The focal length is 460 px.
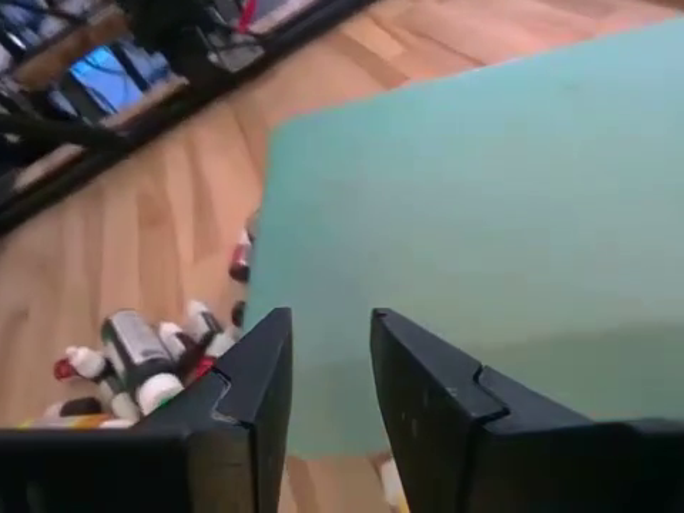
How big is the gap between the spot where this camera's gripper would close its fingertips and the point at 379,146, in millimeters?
191

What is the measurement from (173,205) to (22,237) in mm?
267

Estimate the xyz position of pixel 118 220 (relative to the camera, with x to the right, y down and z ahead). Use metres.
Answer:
(-0.245, -0.040, 0.489)

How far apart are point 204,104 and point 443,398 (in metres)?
0.595

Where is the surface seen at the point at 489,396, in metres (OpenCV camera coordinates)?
(0.021, 0.020, 0.069)

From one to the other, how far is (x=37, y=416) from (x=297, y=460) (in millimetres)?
233

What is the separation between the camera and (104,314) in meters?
0.391

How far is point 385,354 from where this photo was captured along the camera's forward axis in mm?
99

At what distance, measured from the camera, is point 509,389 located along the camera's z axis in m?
0.072

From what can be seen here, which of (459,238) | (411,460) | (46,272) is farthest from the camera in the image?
(46,272)

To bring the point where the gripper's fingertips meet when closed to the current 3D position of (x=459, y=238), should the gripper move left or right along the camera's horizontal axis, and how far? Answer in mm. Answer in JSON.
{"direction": "right", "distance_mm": 55}

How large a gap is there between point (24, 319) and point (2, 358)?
4.3 cm

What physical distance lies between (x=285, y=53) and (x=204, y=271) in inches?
13.54

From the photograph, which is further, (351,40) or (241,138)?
(351,40)

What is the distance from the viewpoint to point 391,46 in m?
0.489

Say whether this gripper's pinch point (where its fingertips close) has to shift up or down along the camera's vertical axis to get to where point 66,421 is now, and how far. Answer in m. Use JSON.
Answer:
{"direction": "down", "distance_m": 0.090}

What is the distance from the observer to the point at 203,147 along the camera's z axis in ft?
1.697

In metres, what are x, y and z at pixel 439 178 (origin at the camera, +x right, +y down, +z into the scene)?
(0.051, -0.041, 0.253)

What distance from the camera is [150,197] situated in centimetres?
49.1

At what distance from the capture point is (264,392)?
0.217ft

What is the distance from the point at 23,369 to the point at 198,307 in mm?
197

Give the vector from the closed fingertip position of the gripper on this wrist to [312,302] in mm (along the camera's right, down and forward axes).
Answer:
(-15, 4, 118)

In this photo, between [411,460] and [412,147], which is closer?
[411,460]

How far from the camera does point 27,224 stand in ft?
1.922

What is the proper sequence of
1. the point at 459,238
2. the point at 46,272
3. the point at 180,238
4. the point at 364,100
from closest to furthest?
the point at 459,238, the point at 364,100, the point at 180,238, the point at 46,272

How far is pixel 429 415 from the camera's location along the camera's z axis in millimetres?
78
